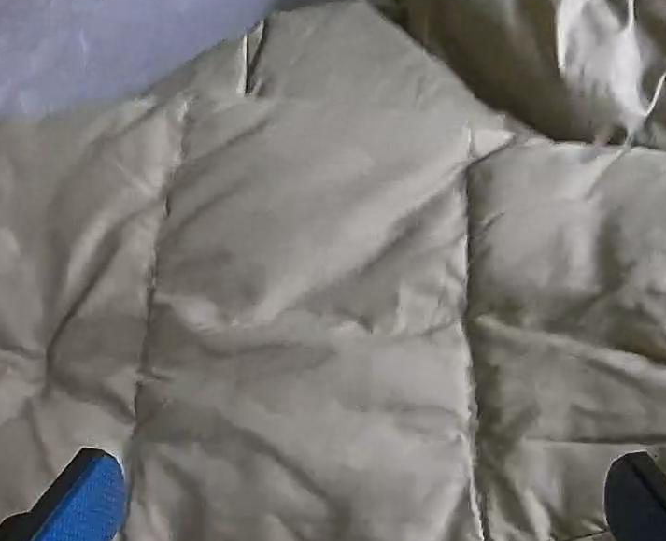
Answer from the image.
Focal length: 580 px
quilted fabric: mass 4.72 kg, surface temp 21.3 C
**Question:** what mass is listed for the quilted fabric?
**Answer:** 4.72 kg

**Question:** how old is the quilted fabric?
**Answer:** Can't tell from a photo.

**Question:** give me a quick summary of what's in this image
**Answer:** A wrinkled, quilted beige-grey fabric item fills most of the view, with a smooth lavender-grey surface at the top left and two gripper fingertips at the bottom corners.

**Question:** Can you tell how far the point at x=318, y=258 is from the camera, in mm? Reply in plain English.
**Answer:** Along the camera's viewing axis, the point at x=318, y=258 is 177 millimetres out.

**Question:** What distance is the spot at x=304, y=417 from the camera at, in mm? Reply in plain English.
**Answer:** The depth of the spot at x=304, y=417 is 153 millimetres.

